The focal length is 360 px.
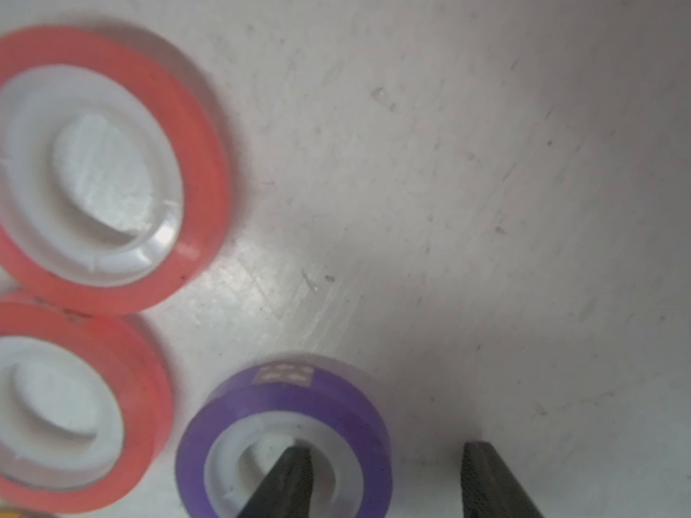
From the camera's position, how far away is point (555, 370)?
0.291 feet

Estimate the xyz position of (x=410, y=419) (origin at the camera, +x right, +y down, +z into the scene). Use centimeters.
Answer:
(1.7, 3.9, 9.3)

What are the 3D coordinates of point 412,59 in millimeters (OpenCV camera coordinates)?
(14, -38, 72)

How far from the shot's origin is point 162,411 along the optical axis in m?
0.09

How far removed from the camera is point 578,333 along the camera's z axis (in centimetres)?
8.6

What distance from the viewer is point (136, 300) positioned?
8.1 cm

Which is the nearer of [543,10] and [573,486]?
[543,10]

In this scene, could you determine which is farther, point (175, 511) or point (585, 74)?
point (175, 511)

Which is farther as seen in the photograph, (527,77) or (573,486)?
(573,486)

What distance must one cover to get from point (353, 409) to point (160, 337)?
49 millimetres

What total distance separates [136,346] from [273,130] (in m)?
0.06

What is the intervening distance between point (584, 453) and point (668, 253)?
54 millimetres

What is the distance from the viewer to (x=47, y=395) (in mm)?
93

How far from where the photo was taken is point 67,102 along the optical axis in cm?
7.3

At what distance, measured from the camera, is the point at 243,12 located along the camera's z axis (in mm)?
70

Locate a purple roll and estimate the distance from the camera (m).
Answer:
(285, 406), 0.083 m

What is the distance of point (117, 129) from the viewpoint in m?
0.07

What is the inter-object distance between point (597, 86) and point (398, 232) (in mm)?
50
